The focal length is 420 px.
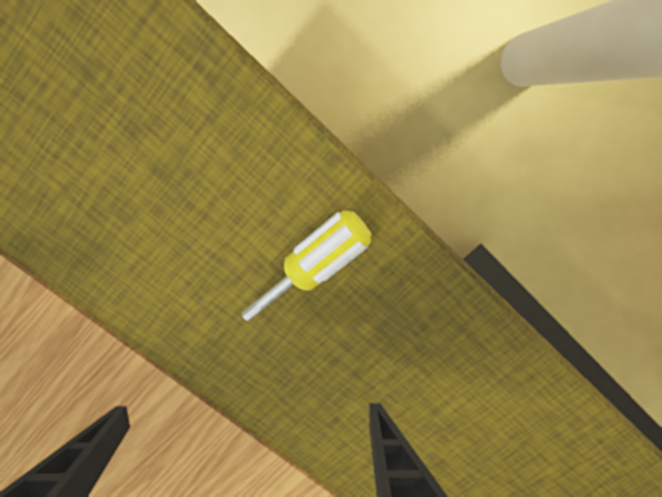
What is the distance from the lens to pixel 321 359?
0.779ft

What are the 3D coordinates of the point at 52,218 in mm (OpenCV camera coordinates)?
(-140, -15, 213)

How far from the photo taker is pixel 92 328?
0.231 metres

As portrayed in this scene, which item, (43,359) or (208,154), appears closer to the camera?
(208,154)

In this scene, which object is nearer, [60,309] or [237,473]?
[60,309]

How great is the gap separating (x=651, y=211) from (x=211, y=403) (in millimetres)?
933

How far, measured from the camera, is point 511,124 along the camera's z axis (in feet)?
2.595

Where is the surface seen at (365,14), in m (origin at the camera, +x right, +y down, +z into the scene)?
(0.059, -0.405, 0.736)

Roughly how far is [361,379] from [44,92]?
21.3 centimetres

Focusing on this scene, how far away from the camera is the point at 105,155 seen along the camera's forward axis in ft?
0.664

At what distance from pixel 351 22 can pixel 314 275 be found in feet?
2.225

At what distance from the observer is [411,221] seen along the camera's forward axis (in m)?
0.210

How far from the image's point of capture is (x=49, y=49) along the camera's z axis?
0.615ft

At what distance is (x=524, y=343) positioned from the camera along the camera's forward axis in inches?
9.11

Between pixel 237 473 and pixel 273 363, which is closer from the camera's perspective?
pixel 273 363

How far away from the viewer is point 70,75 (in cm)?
19.1

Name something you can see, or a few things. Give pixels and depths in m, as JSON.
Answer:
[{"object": "screwdriver", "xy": [318, 256], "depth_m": 0.194}]

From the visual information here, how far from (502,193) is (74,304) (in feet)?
2.564
